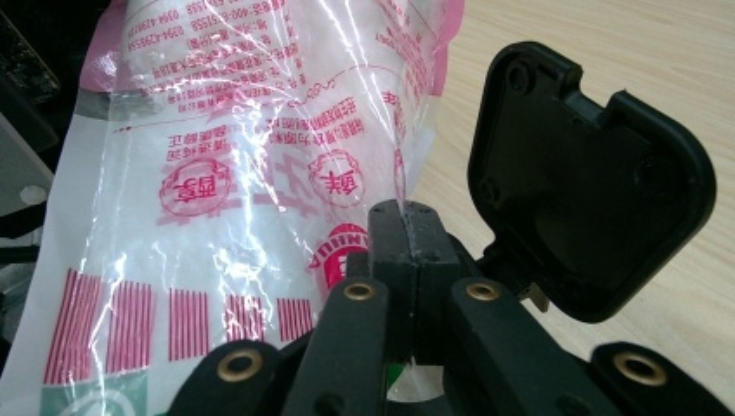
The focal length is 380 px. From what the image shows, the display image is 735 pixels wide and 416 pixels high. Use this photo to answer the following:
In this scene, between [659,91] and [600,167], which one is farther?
[659,91]

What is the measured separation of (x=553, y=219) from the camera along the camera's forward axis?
119 millimetres

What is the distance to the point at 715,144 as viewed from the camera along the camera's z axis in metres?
0.254

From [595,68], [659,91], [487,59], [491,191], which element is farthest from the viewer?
[487,59]

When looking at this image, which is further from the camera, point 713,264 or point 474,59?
point 474,59

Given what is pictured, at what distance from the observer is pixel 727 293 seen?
0.654ft

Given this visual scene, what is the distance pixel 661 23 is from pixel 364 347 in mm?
433

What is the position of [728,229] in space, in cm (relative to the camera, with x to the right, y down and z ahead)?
(21.1, 1.3, 21.9)

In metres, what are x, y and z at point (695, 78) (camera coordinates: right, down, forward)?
(0.257, -0.100, 0.292)

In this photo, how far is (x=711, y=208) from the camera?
7.7 centimetres

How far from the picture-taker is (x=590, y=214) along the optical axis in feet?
0.342

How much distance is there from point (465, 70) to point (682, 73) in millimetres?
172

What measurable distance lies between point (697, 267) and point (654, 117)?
0.617ft

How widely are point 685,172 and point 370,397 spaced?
7.8 cm

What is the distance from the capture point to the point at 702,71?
294mm

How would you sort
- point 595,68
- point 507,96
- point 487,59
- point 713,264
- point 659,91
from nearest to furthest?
1. point 507,96
2. point 713,264
3. point 659,91
4. point 595,68
5. point 487,59

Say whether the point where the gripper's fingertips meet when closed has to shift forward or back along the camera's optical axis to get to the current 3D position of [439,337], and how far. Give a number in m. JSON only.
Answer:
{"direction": "back", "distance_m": 0.032}

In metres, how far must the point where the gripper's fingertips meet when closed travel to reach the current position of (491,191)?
0.054

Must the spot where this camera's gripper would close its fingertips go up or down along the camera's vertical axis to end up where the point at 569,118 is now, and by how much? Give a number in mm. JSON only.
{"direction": "up", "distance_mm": 30}

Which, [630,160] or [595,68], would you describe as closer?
[630,160]

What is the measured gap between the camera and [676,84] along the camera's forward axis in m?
0.294

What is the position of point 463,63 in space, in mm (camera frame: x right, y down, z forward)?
(96, -144, 374)

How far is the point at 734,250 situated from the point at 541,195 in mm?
177

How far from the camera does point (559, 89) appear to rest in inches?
3.93

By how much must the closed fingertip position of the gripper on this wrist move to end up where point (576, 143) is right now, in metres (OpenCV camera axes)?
(0.048, -0.024, -0.011)

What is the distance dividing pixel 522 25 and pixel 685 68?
0.151 m

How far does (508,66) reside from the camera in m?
0.118
